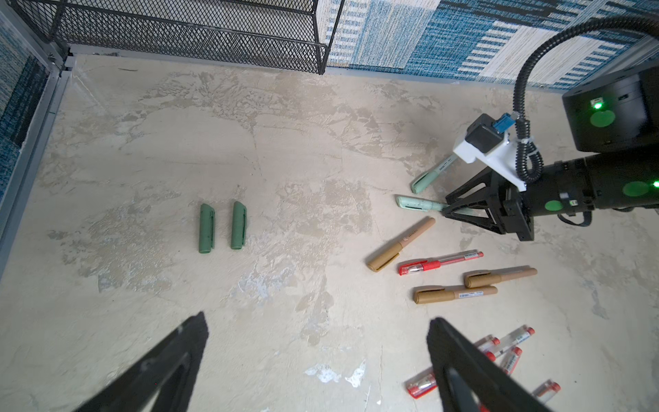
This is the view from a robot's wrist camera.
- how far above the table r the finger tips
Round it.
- 8 in
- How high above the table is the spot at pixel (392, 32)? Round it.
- 2 in
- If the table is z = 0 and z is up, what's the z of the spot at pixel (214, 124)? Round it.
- 0 in
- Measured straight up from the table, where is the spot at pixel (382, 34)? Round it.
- 2 in
